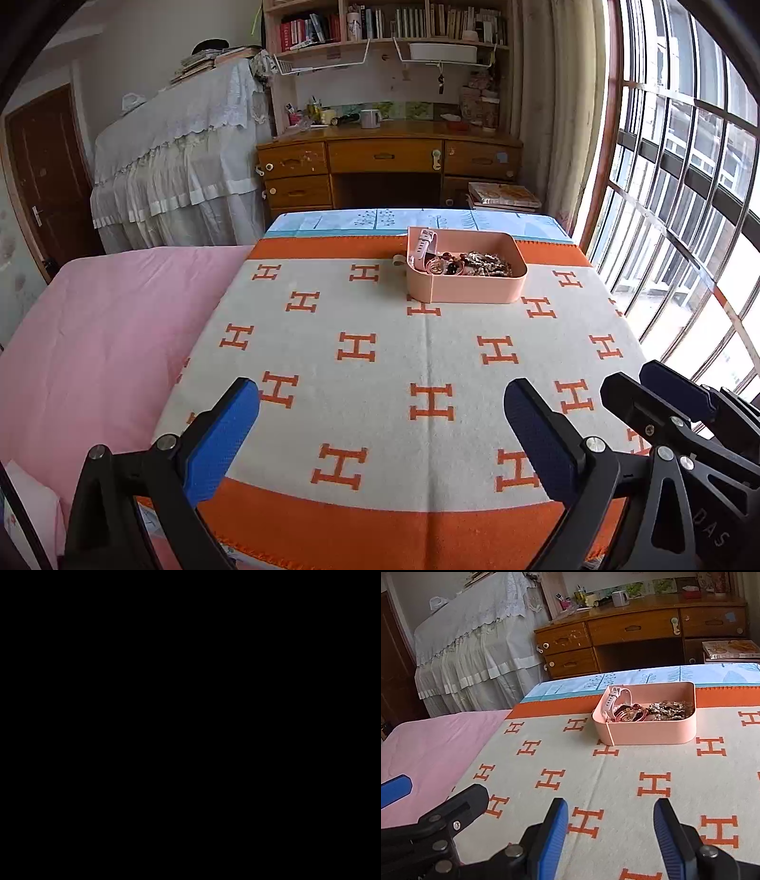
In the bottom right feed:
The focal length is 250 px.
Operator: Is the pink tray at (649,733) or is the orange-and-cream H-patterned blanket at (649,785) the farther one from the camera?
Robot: the pink tray
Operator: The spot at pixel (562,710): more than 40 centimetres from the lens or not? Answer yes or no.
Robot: yes
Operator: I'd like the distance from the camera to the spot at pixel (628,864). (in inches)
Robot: 9 inches
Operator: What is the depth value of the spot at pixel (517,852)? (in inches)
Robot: 3 inches
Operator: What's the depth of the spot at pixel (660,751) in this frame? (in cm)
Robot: 36 centimetres
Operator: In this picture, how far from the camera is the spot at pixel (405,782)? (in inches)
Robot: 7 inches
